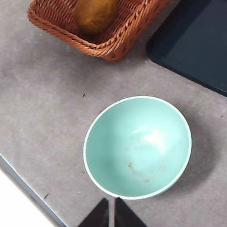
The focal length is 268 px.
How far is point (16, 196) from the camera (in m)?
0.38
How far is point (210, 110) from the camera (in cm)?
33.7
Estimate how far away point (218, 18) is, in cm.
37.7
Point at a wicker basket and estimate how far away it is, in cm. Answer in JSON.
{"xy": [117, 36], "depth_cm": 34.9}
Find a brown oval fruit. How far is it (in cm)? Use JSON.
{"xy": [95, 13], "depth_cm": 39.7}
